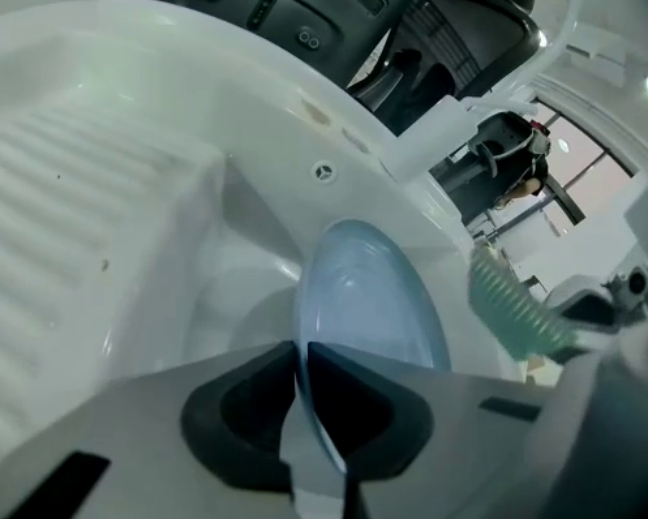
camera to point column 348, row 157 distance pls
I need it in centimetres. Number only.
18.4

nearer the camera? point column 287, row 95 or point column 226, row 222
point column 287, row 95

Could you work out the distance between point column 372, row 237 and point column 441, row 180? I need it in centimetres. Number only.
72.3

